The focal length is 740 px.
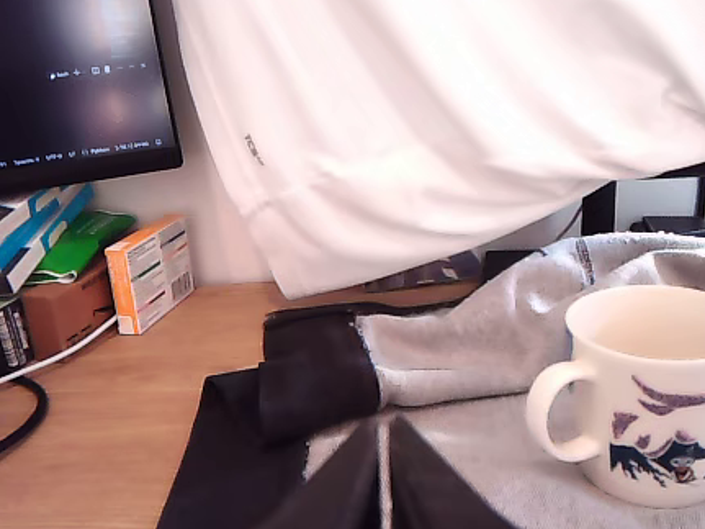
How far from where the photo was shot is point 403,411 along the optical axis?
1.523 ft

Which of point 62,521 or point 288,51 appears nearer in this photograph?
point 62,521

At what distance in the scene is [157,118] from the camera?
0.616 meters

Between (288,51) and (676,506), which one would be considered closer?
(676,506)

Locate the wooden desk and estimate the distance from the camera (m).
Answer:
(100, 433), 0.489 m

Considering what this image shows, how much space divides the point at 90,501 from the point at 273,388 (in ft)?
0.400

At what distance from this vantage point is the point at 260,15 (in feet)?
1.757

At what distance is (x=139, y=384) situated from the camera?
547mm

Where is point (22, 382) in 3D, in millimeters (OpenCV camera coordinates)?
(-253, 91, 570)

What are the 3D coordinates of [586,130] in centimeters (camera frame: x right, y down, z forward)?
(15.1, -8.7, 48.0)

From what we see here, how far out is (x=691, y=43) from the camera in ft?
1.456

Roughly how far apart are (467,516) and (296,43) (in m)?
0.483

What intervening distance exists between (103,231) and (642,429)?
0.491 metres

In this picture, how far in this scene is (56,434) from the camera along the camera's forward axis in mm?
498

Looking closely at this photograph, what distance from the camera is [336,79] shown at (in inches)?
20.98

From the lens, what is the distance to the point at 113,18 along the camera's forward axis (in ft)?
1.908

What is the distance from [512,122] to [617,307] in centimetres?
15.5
